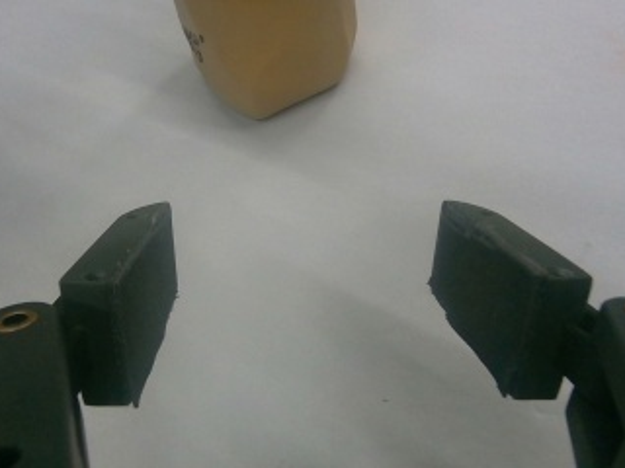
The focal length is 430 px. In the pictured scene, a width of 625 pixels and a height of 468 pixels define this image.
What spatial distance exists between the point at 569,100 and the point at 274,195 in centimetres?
12.3

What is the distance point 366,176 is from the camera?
0.167m

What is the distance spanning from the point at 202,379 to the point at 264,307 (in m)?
0.030

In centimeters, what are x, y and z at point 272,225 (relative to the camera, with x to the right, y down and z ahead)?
(-1.5, -0.3, 15.9)

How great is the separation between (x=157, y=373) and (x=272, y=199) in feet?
0.247

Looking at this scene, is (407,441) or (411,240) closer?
(407,441)

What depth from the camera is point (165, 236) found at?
9.0 cm

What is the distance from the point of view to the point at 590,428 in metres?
0.067

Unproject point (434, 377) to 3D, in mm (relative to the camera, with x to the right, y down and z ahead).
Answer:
(35, 41, 126)

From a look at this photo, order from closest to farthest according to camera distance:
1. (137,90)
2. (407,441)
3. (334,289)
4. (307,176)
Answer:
(407,441)
(334,289)
(307,176)
(137,90)

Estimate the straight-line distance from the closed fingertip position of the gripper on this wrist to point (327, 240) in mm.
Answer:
42

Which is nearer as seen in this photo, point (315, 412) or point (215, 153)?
point (315, 412)

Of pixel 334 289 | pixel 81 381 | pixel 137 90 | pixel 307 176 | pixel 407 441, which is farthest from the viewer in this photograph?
pixel 137 90

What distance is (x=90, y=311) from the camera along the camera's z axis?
65 mm

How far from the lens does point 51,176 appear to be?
185mm

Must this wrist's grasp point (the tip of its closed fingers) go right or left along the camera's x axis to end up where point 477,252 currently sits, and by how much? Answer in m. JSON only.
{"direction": "right", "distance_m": 0.033}

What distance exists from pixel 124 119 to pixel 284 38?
0.309 ft

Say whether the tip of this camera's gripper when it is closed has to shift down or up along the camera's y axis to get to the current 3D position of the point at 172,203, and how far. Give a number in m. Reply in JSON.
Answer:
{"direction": "up", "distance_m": 0.019}

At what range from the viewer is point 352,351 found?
0.432 ft

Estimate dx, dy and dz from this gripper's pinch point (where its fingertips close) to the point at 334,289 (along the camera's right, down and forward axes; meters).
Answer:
(0.009, 0.012, 0.031)

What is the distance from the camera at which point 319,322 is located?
138 millimetres

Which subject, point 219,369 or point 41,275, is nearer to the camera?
point 219,369

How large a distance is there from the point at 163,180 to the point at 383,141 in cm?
9.4

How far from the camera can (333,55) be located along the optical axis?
17.4 cm

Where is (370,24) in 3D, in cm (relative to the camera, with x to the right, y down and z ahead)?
(2.9, -10.7, 21.8)

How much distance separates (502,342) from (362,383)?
0.056 metres

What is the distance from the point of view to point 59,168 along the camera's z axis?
0.614 feet
